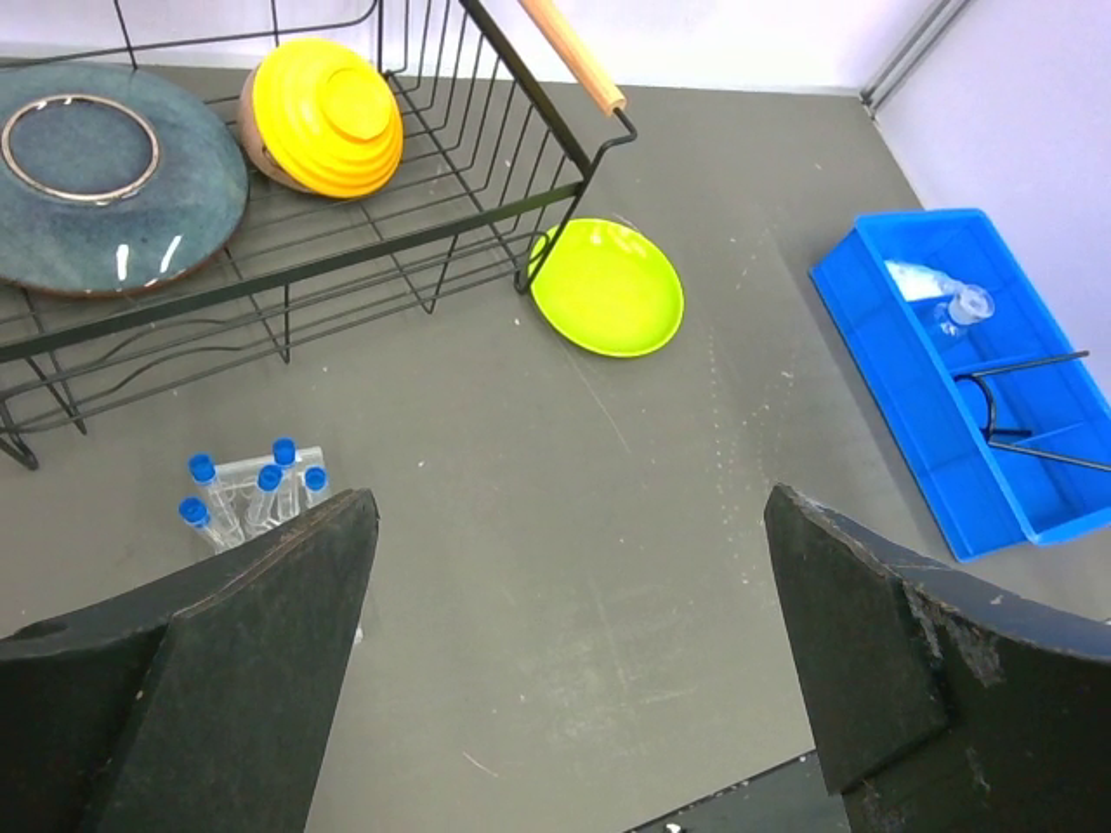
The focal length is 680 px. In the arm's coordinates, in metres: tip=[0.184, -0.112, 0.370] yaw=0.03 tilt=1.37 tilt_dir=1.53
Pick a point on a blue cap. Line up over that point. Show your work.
Blue cap: pixel (283, 446)
Where the gripper would land: (410, 684)
Offset right in the picture ~ -0.097 m
Offset up in the picture ~ 0.121 m
Picture right, in the arm's axes = (cos(yaw), sin(yaw)) = (cos(0.03), sin(0.03)) = (1.000, 0.030)
Picture up, in the arm's axes = (-sin(yaw), cos(yaw)) = (-0.030, 1.000)
Move = offset right * picture right + offset up * picture up = -0.097 * (1.000, 0.030) + 0.121 * (-0.030, 1.000) = (-0.101, 0.118) m
Target = tip + move = (0.184, -0.112) + (-0.101, 0.118) = (0.083, 0.006) m
Distance to move = sqrt((-0.101)**2 + 0.118**2) = 0.155 m
Already lined up (within 0.02 m)? 0.155 >= 0.02, so no
